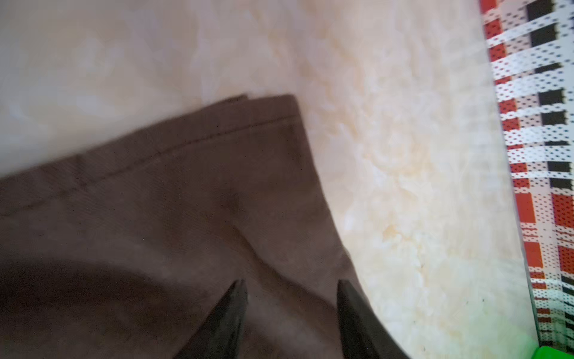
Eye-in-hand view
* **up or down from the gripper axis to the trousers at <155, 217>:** up
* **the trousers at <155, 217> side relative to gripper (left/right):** left
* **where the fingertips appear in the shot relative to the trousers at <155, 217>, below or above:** below
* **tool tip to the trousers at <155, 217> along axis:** 1 inch
